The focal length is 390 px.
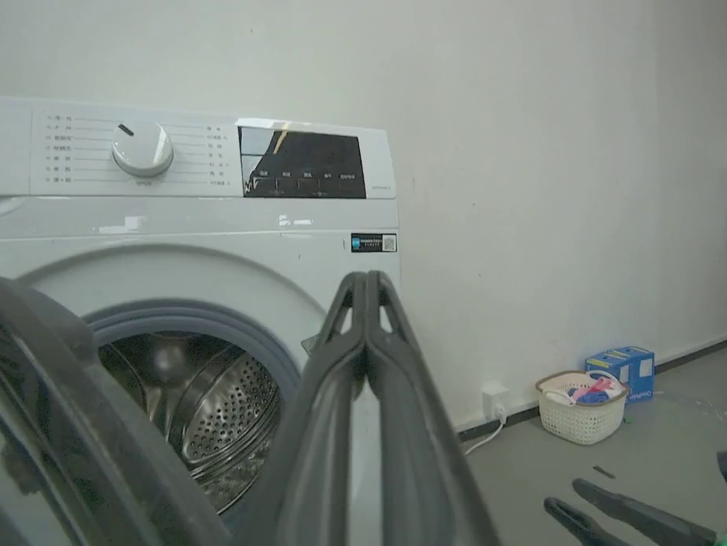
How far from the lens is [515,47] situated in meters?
1.240

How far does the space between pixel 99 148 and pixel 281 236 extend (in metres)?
0.195

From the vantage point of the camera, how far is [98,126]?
0.369 m

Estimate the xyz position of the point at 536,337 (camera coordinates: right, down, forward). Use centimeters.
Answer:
(63.0, 24.0, 140.2)

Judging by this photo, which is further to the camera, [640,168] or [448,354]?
[640,168]

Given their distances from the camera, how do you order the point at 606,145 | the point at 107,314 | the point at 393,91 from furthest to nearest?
1. the point at 606,145
2. the point at 393,91
3. the point at 107,314

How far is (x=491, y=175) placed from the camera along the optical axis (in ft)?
4.116

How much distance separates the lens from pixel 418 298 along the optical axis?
1.194m

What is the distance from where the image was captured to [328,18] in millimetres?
999

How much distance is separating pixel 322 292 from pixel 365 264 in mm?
66

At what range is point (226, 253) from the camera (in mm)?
422

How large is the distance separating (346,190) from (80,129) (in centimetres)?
27.9

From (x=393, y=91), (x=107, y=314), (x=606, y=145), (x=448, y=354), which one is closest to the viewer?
(x=107, y=314)

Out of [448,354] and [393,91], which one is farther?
[448,354]

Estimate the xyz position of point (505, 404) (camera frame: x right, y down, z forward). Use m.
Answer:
(0.507, 0.477, 1.383)

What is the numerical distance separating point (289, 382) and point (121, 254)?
0.755ft

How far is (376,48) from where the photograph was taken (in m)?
1.062

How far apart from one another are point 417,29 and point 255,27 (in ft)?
1.559

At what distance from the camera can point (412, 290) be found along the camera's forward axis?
117.4 centimetres

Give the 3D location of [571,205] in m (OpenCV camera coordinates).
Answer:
(0.770, -0.248, 1.402)

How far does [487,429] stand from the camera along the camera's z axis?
53.29 inches

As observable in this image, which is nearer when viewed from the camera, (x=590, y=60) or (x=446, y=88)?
(x=446, y=88)

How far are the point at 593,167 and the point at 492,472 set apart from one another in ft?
3.772
